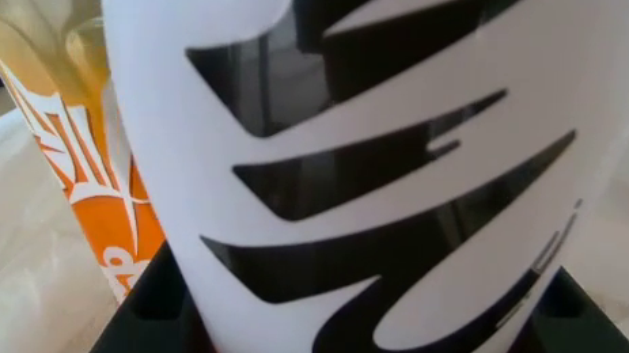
Q: What's the range from the camera to the orange bottle located at (55, 109)? Round it. Say it as you would aloud.
A: Ten centimetres.
Q: I'd like to know the distance between the spot at (459, 217) and the orange bottle located at (55, 109). Round it. Say it as you would aloud.
A: Nine centimetres.
Q: What's the distance from my viewpoint to the spot at (186, 215)? Round it. Say it as you would aloud.
A: Six centimetres.
Q: What's the camera depth reading for the spot at (459, 217)? Round it. Say it as you would aloud.
A: Five centimetres.
Q: How far away from the viewer does the spot at (598, 261) sit? Round it. Say it as you would aloud.
A: Seventeen centimetres.
Q: I want to know how far the spot at (48, 15) is from the camera. Round it. Say it as you would aloud.
A: Nine centimetres.
Q: What's the depth of the spot at (500, 44) in this frame? Round it. Say it as you would aloud.
A: Four centimetres.
